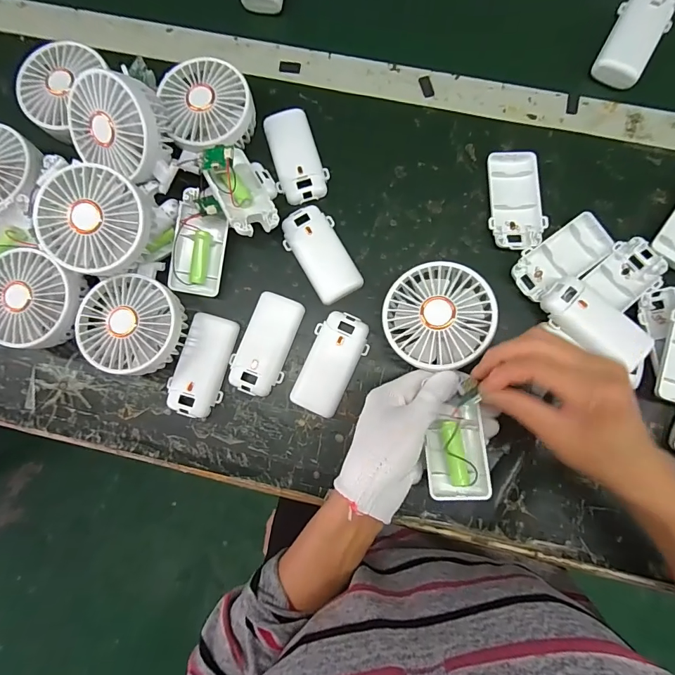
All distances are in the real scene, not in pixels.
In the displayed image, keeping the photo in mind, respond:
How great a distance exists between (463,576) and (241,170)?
383 mm

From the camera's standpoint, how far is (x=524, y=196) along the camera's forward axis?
383 millimetres

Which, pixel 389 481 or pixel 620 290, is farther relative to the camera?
pixel 620 290

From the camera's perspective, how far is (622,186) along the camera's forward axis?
1.297 feet

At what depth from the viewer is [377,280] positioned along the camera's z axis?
0.384m

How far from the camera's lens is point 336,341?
36.3cm

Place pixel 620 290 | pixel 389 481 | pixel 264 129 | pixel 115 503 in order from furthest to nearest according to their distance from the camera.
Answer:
pixel 115 503
pixel 264 129
pixel 620 290
pixel 389 481

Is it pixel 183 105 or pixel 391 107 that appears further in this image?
pixel 391 107

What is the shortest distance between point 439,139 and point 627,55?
0.212m

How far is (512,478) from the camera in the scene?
0.351m

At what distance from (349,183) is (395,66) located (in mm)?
137

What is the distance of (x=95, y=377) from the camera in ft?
1.261

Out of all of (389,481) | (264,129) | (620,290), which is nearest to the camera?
(389,481)

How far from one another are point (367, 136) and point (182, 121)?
0.582ft

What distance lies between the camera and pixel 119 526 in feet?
3.687

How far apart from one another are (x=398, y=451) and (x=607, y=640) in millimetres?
148

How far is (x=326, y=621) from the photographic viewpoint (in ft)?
0.853

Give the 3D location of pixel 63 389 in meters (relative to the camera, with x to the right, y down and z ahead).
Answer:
(-0.262, 0.049, 0.384)

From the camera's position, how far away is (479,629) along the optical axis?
22.5 cm

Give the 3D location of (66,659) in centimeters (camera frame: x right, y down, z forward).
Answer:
(-76.4, 90.9, 113.1)

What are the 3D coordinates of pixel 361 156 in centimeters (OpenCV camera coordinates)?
(2.4, -18.2, 40.3)

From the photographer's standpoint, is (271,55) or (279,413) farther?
(271,55)

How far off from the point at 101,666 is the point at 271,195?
1.407 metres
